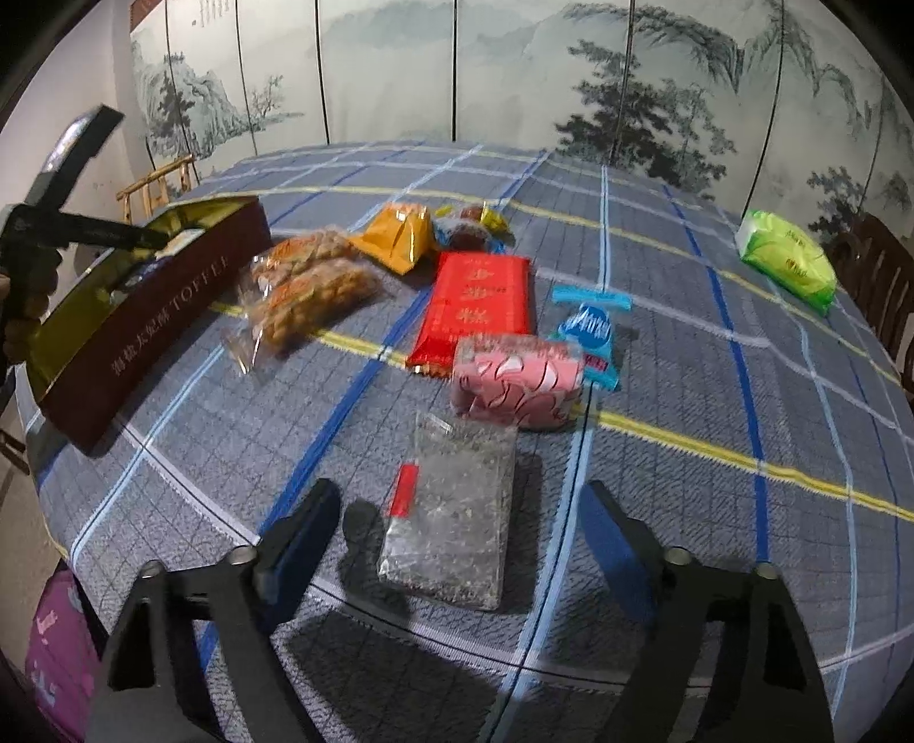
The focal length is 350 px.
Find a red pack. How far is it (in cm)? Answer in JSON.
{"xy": [480, 292], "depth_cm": 18.8}
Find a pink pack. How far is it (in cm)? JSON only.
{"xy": [509, 380], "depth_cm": 12.7}
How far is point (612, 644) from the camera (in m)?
0.09
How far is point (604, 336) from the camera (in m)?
0.15
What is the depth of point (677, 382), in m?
0.17
